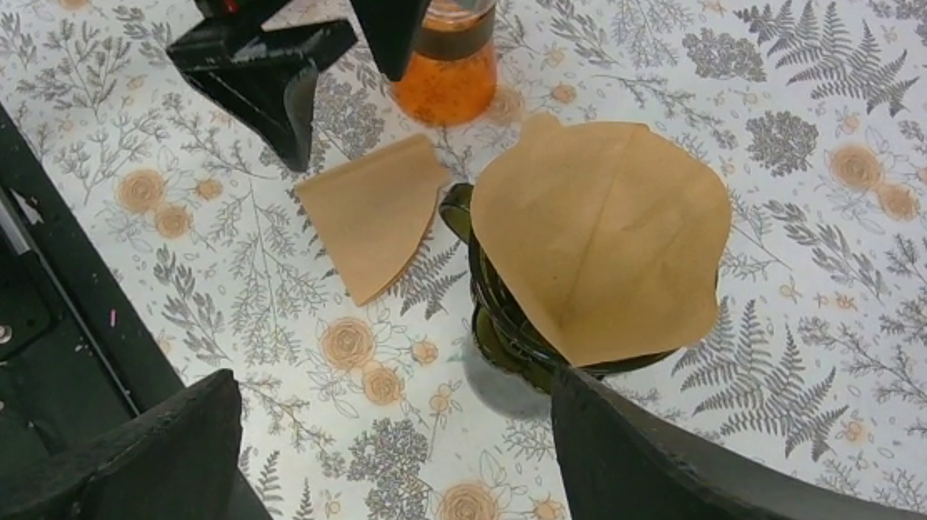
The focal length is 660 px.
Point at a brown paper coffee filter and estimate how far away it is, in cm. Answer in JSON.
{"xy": [599, 220], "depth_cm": 30.4}
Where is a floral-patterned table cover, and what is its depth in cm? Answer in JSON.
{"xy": [721, 20], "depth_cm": 56.7}
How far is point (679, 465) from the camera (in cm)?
8.7
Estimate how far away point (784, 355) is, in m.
0.472
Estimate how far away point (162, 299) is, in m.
0.501
